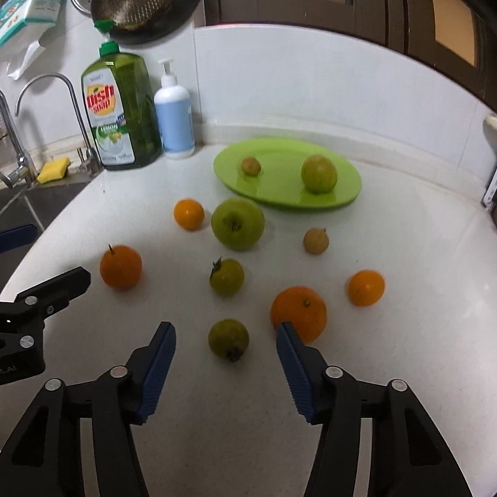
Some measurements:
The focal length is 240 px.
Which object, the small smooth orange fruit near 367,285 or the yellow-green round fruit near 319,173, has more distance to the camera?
yellow-green round fruit

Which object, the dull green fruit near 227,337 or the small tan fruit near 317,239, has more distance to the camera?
small tan fruit

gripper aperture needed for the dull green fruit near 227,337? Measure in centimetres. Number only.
2.8

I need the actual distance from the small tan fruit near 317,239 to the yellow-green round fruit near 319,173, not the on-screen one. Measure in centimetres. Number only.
10.7

